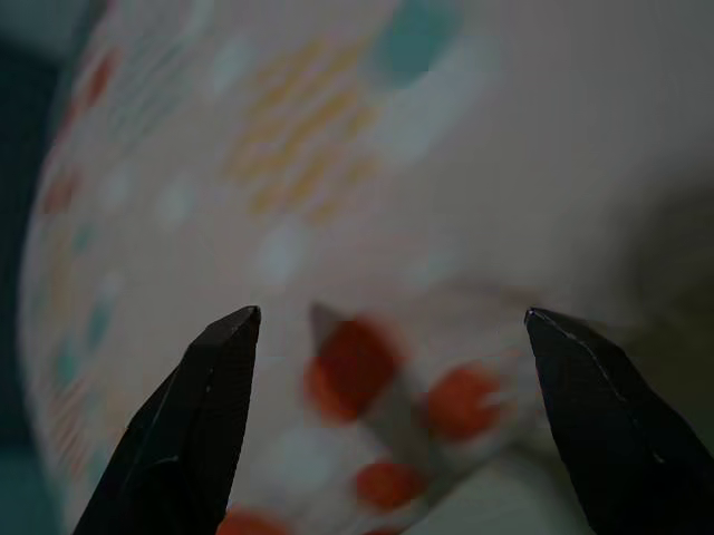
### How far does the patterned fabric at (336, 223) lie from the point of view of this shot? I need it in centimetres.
14cm.

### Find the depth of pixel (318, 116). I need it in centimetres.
15cm.

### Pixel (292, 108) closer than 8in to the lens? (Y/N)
Y.

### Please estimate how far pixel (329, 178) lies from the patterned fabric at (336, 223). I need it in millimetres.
15mm.

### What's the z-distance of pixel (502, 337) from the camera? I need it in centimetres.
12cm.

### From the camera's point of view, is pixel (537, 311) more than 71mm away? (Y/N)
Y.

